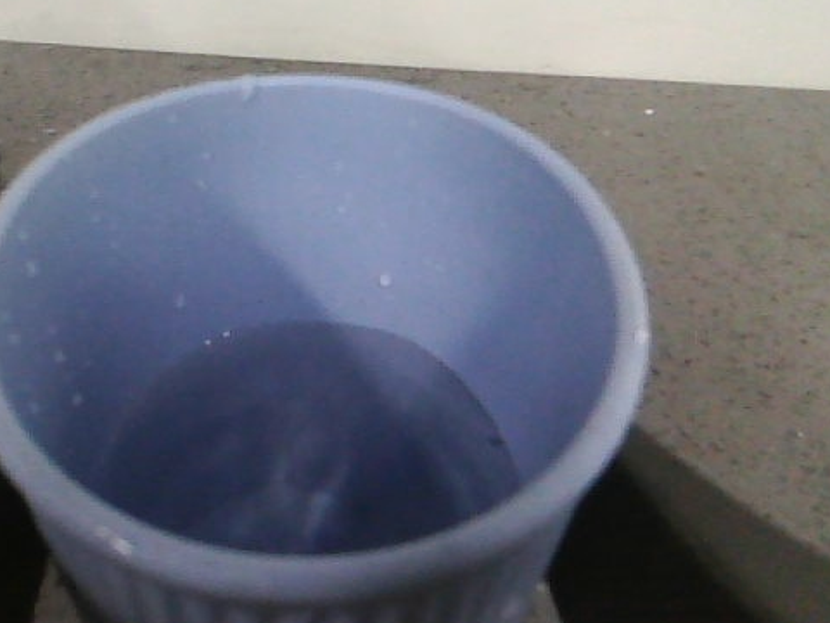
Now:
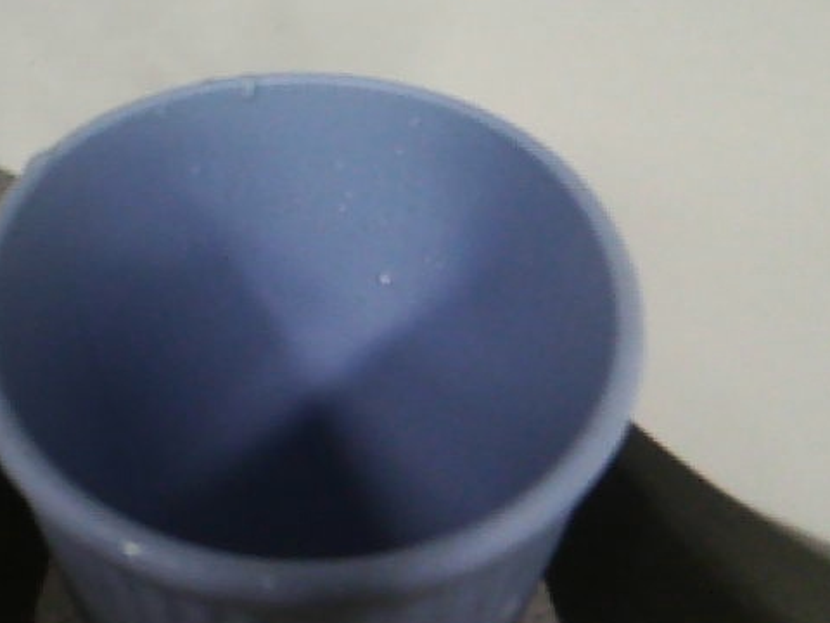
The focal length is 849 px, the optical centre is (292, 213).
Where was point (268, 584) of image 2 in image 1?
moved
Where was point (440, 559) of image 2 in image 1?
moved
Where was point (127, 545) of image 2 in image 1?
moved
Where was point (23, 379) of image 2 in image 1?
on the gripper
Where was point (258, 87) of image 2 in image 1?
moved
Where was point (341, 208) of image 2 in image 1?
moved
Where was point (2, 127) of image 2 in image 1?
out of view
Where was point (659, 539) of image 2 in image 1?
on the gripper
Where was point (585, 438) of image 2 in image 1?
on the gripper
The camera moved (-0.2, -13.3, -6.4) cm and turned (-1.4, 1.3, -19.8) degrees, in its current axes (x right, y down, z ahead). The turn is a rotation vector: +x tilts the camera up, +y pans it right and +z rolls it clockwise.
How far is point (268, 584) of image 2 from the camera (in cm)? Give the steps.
In image 1: it moved, so can't triangulate
Depth by eye ≈ 7.7 cm
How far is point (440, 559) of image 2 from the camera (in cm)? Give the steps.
In image 1: it moved, so can't triangulate
Depth by eye ≈ 7.7 cm
